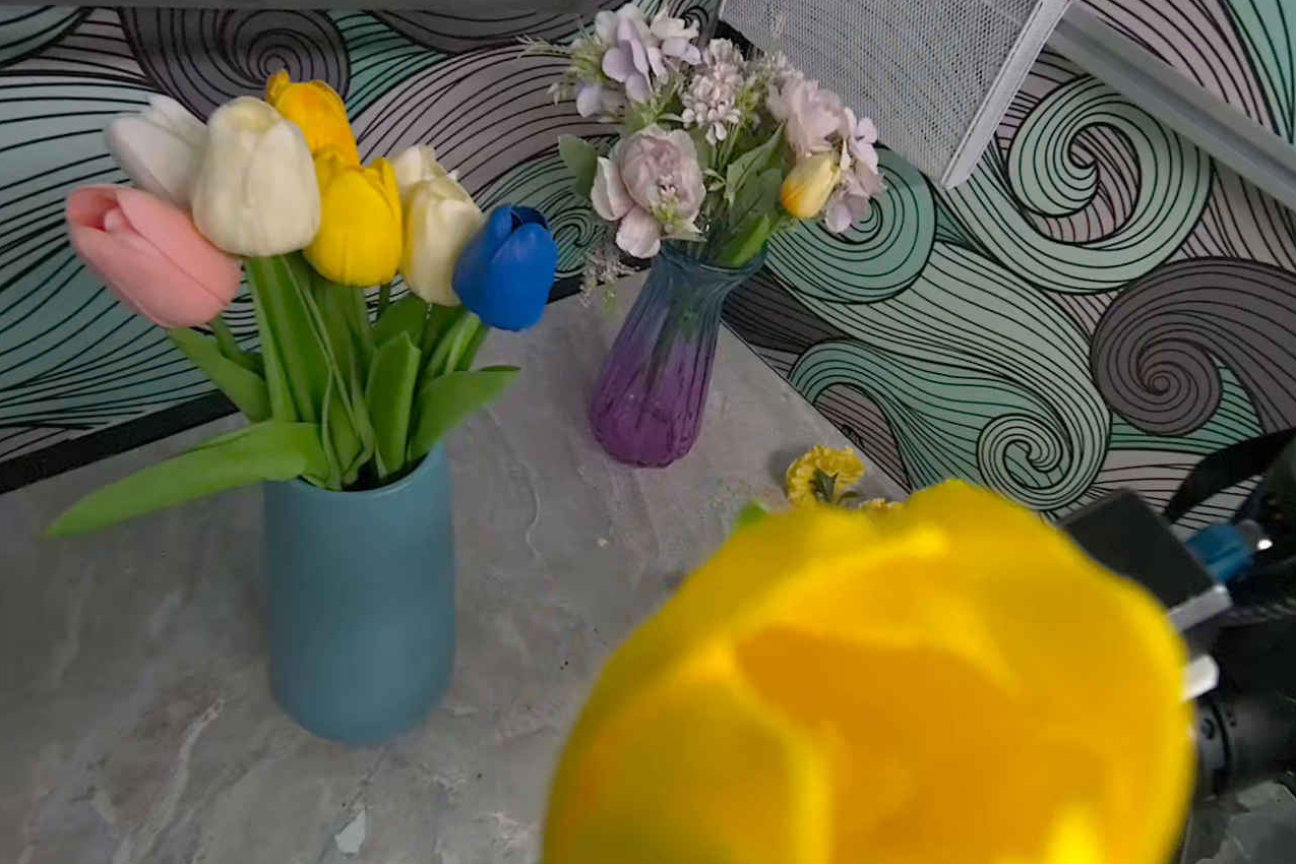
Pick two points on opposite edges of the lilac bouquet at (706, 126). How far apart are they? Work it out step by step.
Physical span ≈ 18.2 cm
Edges: (572, 173), (822, 87)
Apparent span = sqrt((822 - 572)^2 + (173 - 87)^2) = 264 px
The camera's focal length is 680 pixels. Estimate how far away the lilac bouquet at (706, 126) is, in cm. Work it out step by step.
Depth = focal length * physical span / apparent span = 680 * 18.2 / 264 = 46.9 cm
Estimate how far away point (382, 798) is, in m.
0.408
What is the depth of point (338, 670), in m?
0.361
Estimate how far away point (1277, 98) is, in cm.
50.6
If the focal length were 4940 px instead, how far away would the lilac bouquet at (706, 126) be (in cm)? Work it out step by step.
Depth = focal length * physical span / apparent span = 4940 * 18.2 / 264 = 340.6 cm
